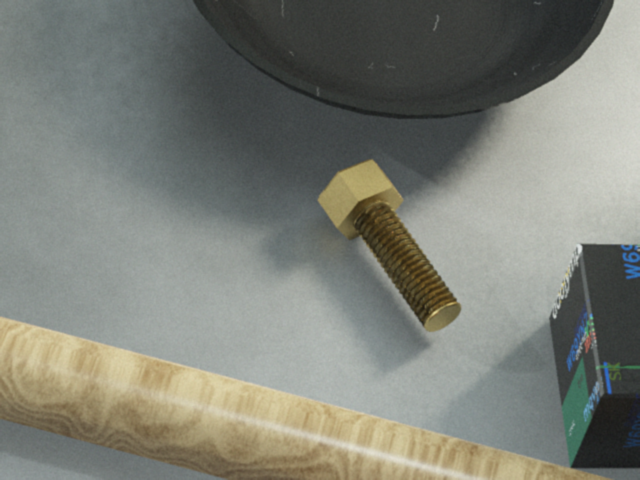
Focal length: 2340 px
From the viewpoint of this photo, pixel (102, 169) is 64.9 centimeters away.
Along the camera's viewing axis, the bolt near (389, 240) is 62.9 centimeters out.
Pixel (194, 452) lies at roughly 58.1 centimeters from the camera.
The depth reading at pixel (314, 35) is 68.1 centimeters.
